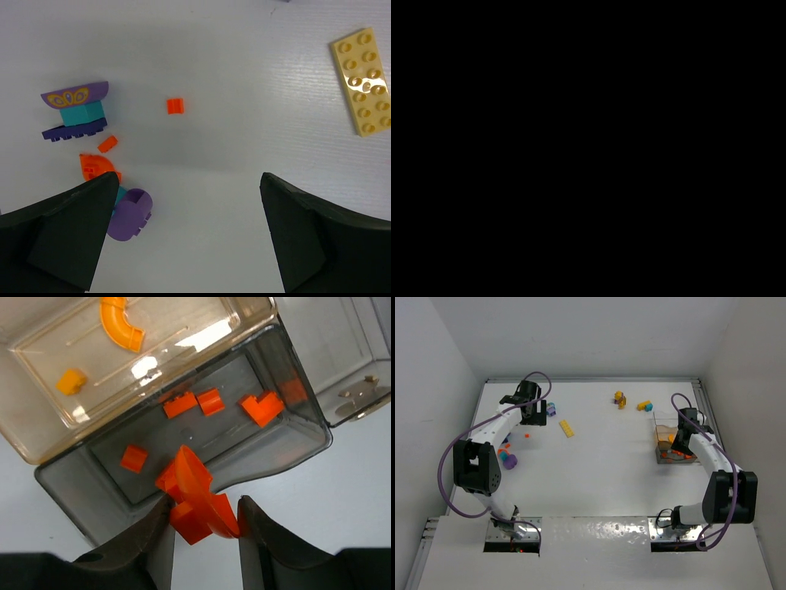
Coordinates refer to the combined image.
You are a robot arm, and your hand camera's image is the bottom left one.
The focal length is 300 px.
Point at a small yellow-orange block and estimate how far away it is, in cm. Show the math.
Location: (71, 382)
Edges: (62, 394), (81, 370)
Size in pixels = √((81 − 62)² + (394 − 370)²) = 31 px
Physical size ≈ 2.0 cm
Depth = focal length × physical size / size in pixels = 300 × 2.0 / 31 = 19.4 cm
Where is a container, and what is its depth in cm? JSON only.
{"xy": [62, 487], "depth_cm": 17.9}
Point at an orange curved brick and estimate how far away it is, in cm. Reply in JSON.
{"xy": [192, 490], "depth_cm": 12.3}
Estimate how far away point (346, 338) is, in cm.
22.3
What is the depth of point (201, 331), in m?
0.211
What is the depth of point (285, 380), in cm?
19.4
